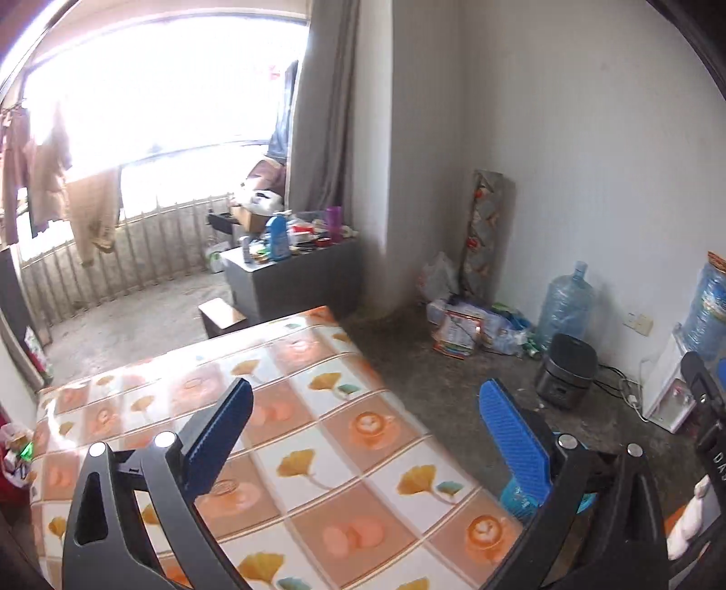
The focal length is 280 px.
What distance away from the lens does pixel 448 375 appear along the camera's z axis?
1065 millimetres

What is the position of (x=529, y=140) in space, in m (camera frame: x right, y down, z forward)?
(0.845, -0.843, 1.046)

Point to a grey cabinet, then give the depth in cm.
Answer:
(291,282), 110.5 cm

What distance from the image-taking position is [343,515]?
222 millimetres

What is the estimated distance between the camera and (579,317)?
954 millimetres

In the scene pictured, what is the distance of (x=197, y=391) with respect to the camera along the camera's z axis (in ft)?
1.134

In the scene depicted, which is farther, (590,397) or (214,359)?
(590,397)

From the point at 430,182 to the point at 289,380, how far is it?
1.266 metres

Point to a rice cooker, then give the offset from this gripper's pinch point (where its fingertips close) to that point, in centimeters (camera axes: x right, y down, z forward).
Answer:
[565,377], offset (72.4, 21.7, 65.2)

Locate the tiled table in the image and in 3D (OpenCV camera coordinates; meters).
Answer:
[318,454], at (-0.050, 0.165, 0.279)

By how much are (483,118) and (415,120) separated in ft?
1.515

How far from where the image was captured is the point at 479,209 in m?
1.275

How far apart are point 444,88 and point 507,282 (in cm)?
113.8

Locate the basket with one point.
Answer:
[517, 497]

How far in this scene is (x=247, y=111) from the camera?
1.805 m

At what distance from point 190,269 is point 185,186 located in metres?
0.683

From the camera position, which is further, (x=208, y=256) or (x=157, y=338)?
(x=208, y=256)

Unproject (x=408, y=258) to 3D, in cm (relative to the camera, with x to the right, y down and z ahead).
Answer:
(23.6, -24.7, 141.8)

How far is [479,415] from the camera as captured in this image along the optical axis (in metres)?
0.872

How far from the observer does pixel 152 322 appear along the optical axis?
1326 mm

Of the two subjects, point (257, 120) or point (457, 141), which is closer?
point (457, 141)
